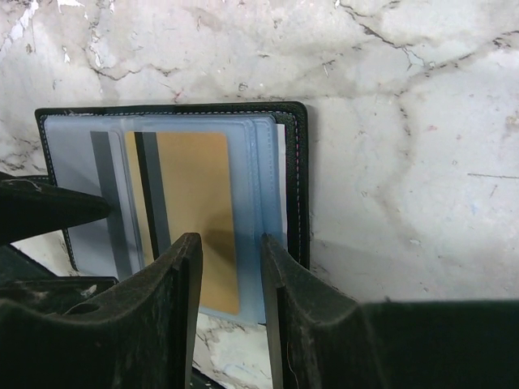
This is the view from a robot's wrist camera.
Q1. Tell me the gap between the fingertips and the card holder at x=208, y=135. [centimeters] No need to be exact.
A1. ~5cm.

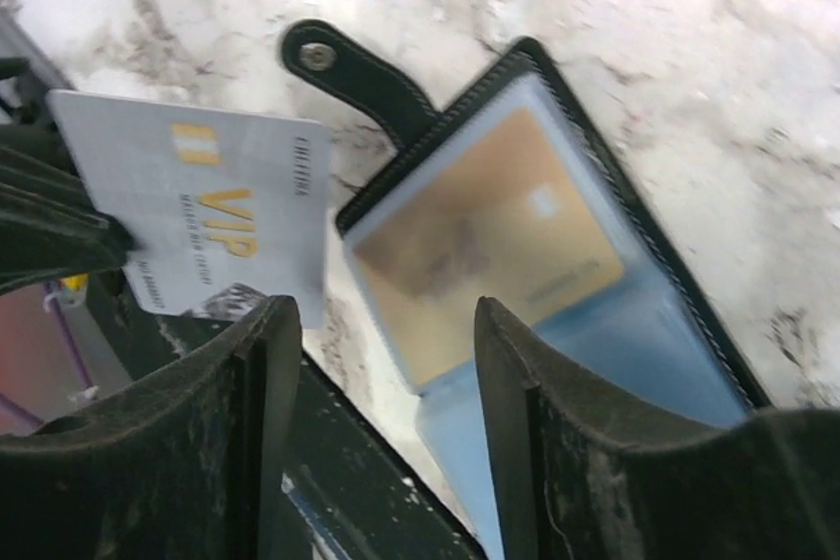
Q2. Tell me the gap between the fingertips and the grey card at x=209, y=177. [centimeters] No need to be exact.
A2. ~5cm.

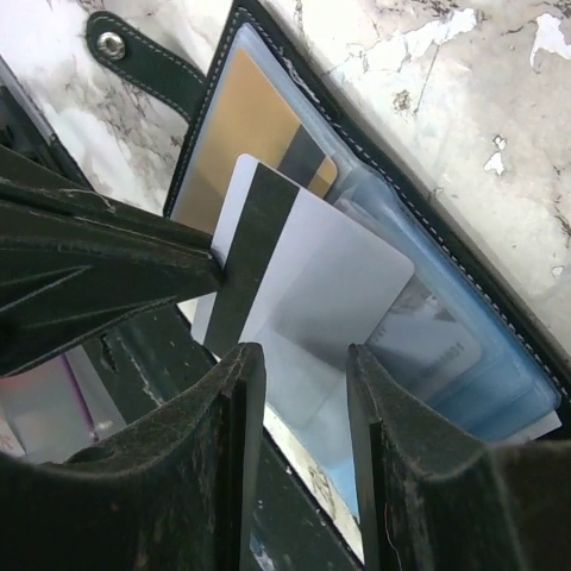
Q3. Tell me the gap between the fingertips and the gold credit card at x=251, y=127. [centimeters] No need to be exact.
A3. ~7cm.

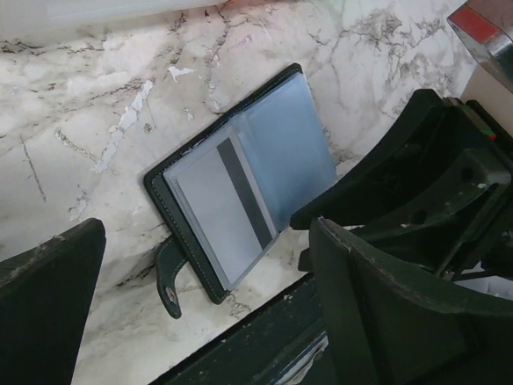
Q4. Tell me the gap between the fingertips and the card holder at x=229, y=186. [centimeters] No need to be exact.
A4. ~10cm.

